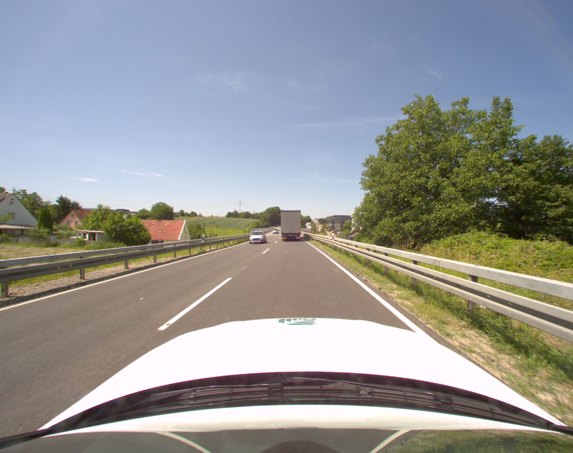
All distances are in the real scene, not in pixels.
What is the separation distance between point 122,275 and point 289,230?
21768 mm

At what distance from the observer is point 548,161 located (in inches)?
528

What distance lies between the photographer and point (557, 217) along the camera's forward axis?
14105 millimetres

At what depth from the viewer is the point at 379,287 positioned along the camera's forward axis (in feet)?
19.8

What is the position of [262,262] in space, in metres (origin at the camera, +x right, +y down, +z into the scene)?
(-1.12, 1.71, 11.20)

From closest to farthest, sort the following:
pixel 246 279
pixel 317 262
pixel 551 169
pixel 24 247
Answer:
pixel 246 279, pixel 317 262, pixel 551 169, pixel 24 247

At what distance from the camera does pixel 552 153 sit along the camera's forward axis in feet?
43.2

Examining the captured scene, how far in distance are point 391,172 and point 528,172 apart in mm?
7420

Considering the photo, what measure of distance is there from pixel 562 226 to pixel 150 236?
4414 cm

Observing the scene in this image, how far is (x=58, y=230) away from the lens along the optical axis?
167 feet

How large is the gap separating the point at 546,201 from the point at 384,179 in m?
9.29

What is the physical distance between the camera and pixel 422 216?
14549 millimetres

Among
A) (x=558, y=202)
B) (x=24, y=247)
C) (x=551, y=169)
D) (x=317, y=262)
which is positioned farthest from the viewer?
(x=24, y=247)

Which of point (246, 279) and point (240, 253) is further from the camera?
point (240, 253)

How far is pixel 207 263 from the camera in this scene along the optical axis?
36.7ft

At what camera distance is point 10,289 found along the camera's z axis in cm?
590

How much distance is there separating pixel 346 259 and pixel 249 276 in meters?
6.04

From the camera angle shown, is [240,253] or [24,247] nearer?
[240,253]

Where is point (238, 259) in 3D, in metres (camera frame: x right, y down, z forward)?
(-2.55, 1.75, 12.59)

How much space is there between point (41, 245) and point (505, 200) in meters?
44.6

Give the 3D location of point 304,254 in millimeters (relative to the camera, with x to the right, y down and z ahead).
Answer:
(1127, 1728, 14583)

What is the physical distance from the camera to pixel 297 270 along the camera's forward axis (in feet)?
28.7

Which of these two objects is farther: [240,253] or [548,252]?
[240,253]
